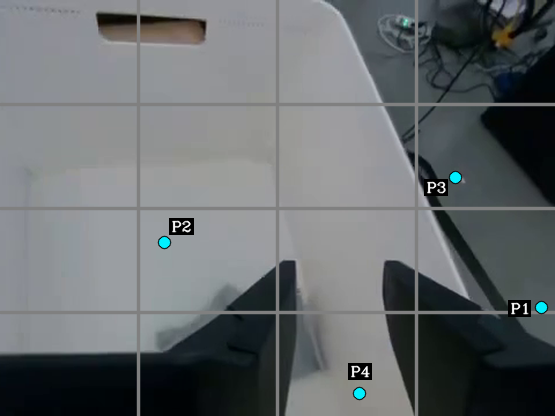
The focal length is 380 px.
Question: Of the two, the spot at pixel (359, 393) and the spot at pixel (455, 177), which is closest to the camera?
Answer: The spot at pixel (359, 393)

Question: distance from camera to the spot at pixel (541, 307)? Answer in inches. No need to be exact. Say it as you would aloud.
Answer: Sixty-two inches

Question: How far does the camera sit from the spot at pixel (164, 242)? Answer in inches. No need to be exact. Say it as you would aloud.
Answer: Seventeen inches

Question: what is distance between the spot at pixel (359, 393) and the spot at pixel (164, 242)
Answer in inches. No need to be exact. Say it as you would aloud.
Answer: Ten inches

